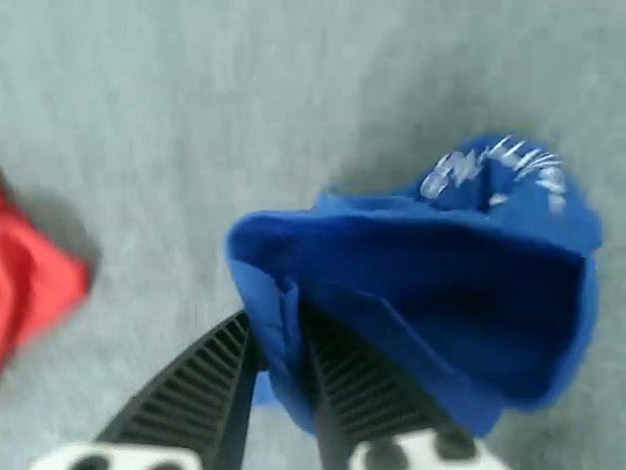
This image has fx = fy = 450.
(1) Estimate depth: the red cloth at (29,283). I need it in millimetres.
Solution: roughly 295 mm
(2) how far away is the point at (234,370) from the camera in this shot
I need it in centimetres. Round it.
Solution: roughly 10 cm
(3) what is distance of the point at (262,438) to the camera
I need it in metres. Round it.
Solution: roughly 0.29 m
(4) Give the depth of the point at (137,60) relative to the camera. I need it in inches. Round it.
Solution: roughly 13 in
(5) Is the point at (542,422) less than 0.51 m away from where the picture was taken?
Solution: yep
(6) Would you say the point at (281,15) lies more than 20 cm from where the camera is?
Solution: yep
